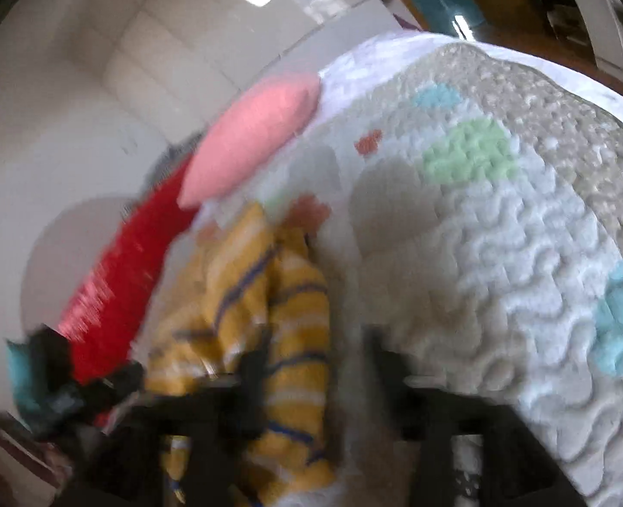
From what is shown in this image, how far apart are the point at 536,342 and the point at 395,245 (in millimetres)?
113

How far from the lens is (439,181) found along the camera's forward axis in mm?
177

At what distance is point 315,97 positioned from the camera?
58.1 centimetres

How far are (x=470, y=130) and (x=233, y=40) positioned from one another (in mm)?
2111

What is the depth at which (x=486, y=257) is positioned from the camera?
12.1 centimetres

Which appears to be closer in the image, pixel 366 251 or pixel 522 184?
pixel 522 184

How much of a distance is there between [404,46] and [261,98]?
1.291ft

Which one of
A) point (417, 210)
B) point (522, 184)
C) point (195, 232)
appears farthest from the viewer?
point (195, 232)

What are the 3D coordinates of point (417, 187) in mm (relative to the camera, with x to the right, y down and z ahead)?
(82, -51, 190)

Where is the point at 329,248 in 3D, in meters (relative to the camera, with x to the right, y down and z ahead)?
(0.015, -0.005, 0.227)

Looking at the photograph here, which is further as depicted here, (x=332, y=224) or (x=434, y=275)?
(x=332, y=224)

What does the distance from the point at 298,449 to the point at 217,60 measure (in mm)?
2301

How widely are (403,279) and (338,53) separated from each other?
6.743ft

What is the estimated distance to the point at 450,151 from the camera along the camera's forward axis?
185 millimetres

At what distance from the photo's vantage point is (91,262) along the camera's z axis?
1215mm

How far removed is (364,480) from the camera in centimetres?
9.3

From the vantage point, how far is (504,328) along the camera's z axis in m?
0.095

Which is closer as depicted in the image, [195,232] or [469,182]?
[469,182]

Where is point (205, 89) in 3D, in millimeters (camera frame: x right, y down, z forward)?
(-876, -1348, 1760)

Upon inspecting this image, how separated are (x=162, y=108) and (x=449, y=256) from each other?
2.584m

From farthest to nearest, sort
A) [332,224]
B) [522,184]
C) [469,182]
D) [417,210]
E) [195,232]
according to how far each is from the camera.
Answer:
[195,232], [332,224], [417,210], [469,182], [522,184]

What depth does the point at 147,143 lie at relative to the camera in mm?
1914

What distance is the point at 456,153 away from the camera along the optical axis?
178mm
